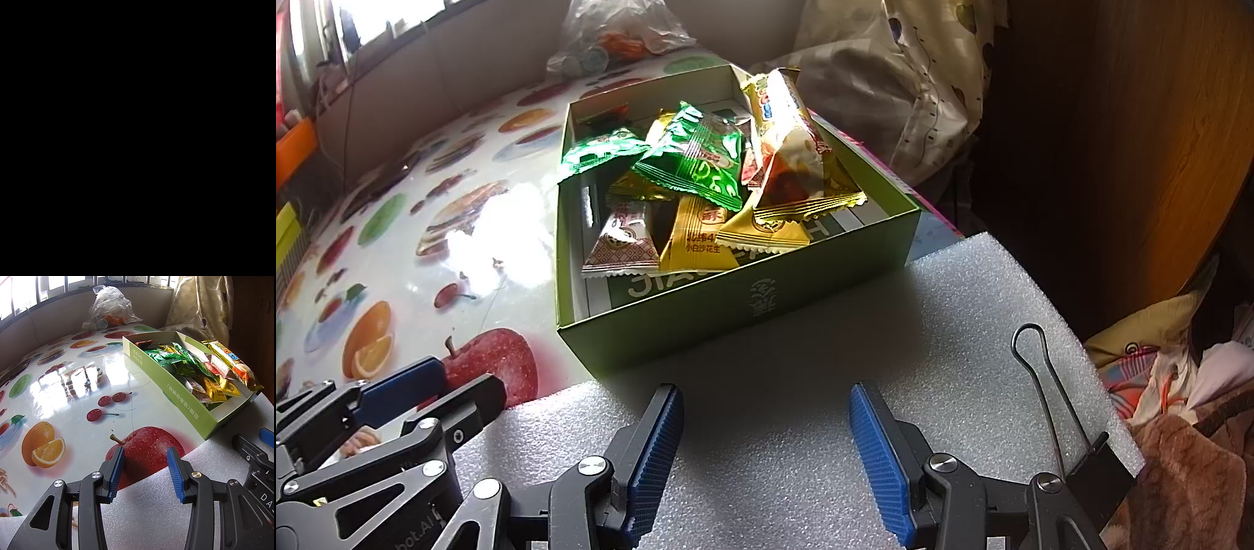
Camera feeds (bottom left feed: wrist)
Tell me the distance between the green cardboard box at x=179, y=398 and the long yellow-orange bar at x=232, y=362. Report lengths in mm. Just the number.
105
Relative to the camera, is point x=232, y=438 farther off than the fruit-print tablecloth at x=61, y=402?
no
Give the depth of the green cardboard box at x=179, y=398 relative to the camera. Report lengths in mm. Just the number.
152
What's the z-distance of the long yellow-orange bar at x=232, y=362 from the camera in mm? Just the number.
142
